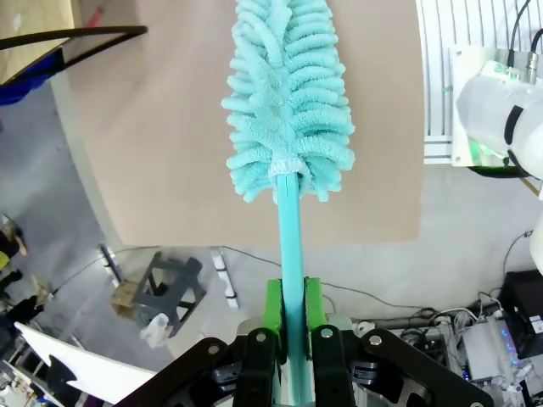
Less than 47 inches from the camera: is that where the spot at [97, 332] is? no
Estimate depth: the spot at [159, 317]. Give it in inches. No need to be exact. 58
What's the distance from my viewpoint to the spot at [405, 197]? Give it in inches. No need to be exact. 18
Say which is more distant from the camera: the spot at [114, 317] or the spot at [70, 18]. spot at [114, 317]
